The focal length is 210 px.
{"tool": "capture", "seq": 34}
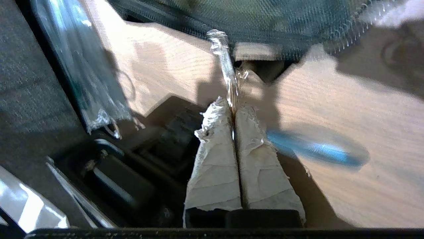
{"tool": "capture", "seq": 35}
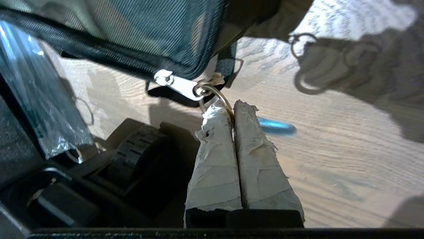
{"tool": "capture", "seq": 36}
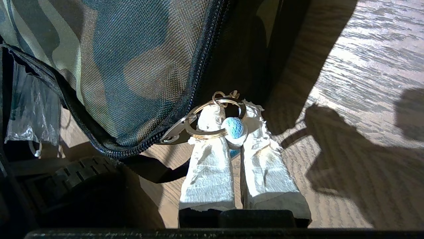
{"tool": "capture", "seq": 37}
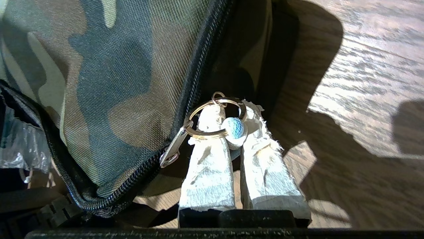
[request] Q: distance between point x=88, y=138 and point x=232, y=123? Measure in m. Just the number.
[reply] 0.113
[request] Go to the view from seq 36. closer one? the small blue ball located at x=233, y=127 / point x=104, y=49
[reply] small blue ball located at x=233, y=127
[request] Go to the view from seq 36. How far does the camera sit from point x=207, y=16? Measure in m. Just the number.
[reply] 0.100
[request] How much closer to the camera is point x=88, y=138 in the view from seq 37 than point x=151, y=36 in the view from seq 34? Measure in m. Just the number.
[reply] 0.261
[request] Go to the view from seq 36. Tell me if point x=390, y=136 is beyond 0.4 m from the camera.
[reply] nope
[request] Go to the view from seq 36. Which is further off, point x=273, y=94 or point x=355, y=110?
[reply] point x=273, y=94
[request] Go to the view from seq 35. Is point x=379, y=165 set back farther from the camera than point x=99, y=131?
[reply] nope
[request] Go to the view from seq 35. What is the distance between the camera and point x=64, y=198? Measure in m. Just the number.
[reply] 0.288
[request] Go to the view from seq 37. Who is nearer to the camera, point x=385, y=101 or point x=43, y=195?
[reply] point x=385, y=101
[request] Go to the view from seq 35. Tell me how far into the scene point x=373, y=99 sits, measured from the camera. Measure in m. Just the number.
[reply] 0.233
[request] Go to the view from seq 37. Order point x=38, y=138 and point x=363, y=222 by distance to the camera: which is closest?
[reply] point x=363, y=222
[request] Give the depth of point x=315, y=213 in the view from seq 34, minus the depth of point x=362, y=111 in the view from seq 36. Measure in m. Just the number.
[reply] 0.212
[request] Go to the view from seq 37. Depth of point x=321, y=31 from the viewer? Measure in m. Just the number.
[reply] 0.210
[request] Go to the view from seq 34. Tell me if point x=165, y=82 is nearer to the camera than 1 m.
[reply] yep
